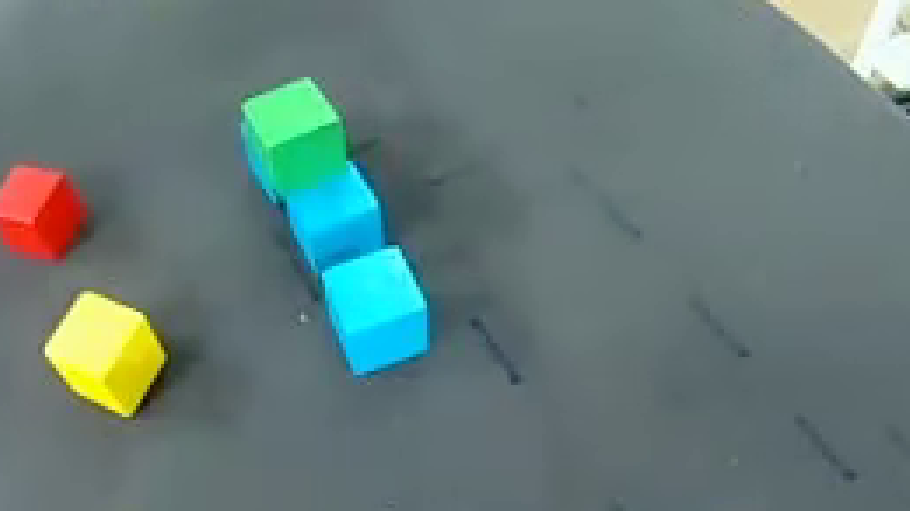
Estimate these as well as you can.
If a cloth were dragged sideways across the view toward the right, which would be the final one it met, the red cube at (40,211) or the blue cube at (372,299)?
the blue cube
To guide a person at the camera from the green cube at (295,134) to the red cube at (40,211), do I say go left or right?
left
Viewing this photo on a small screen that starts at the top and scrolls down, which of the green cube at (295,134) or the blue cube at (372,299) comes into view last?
the blue cube
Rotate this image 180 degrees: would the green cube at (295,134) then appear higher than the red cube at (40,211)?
no
